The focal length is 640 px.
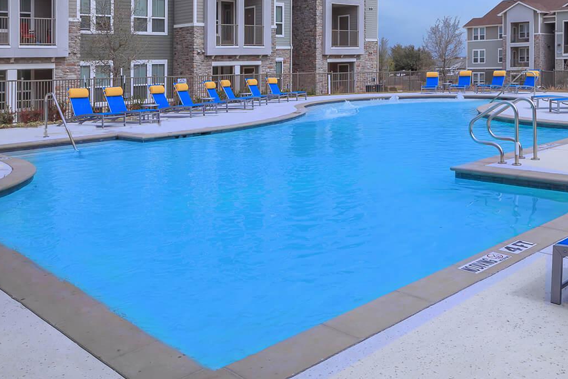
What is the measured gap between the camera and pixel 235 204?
30.7ft

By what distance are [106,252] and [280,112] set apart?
14602mm

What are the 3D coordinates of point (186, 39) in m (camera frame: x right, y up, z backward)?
(-4.12, 6.55, -28.28)

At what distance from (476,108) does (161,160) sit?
1491 cm

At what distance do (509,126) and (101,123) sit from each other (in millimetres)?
11539

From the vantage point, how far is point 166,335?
535 centimetres

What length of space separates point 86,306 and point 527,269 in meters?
3.15

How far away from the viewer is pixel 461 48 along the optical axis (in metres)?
55.1

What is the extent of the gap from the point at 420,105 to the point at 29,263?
71.7ft

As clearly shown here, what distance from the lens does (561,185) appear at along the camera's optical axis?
8.09 m

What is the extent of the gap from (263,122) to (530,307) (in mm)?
15024

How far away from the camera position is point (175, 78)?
2879cm

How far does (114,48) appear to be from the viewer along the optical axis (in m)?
24.8

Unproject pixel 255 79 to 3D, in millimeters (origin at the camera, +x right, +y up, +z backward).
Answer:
(-1251, 5142, -29994)

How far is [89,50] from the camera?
25.3m

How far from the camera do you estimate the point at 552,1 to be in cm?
5486

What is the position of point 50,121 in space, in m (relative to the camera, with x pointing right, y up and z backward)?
(-6.57, 2.05, -19.78)

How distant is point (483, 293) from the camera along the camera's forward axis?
14.4 ft
